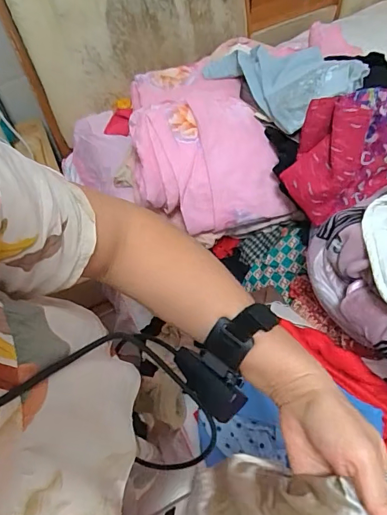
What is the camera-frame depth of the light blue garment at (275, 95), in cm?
79.5
